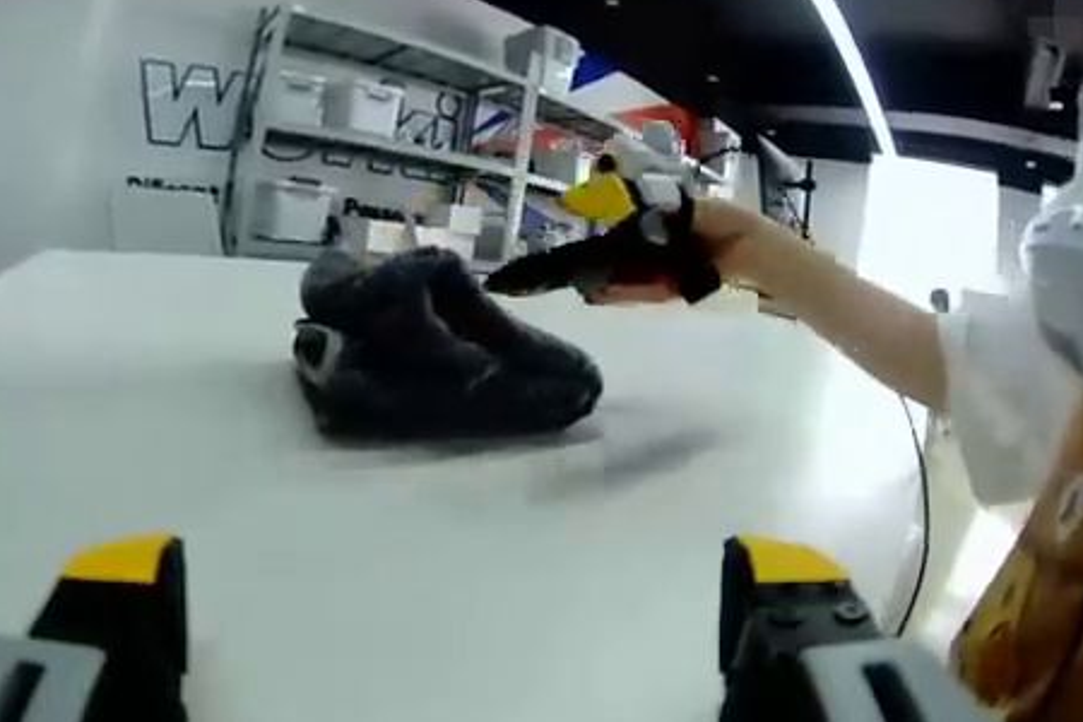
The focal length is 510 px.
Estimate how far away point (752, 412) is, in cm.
44.2
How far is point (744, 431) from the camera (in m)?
0.377
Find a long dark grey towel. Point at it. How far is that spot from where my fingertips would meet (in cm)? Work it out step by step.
Where the fingertips would meet: at (467, 507), depth ≈ 12.4 cm
Long dark grey towel: at (410, 350), depth ≈ 27.1 cm
Forward = object depth - fingertip depth = 27.1 - 12.4 = 14.7 cm
Right of the fingertips ≈ -3.4 cm
Down from the fingertips ≈ -3.0 cm
Total distance = √(forward² + right² + down²) = √(14.7² + (-3.4)² + (-3.0)²) = 15.4 cm
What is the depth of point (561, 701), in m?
0.113
